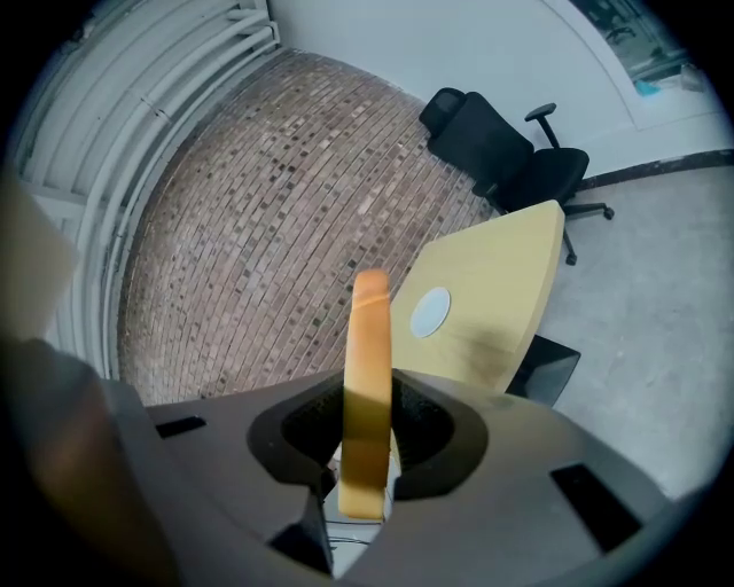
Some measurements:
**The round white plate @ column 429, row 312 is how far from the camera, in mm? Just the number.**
480

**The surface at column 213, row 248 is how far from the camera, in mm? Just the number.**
813

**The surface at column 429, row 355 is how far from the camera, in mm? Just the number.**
388

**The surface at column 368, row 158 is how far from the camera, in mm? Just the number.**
902

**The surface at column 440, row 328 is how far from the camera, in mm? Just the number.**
405

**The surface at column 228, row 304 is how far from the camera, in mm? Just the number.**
863

